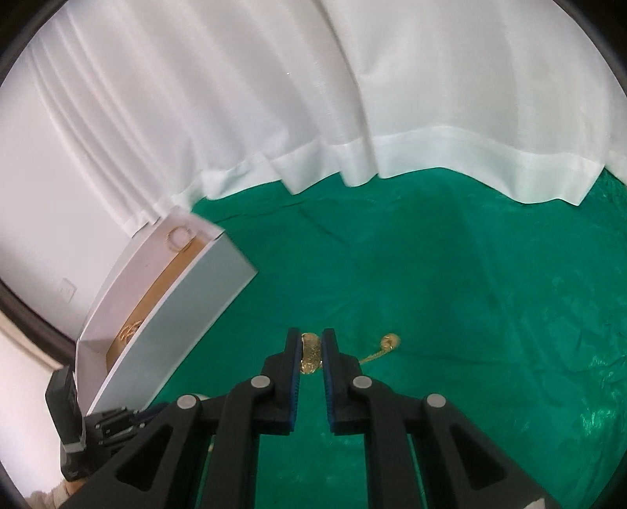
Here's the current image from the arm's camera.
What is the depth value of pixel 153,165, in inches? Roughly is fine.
24 in
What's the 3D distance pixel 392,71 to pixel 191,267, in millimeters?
420 mm
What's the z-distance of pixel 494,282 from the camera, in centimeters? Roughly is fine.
21 cm
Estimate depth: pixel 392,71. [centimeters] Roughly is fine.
25 cm
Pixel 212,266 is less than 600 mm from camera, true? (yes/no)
Yes
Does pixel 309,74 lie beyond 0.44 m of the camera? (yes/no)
No
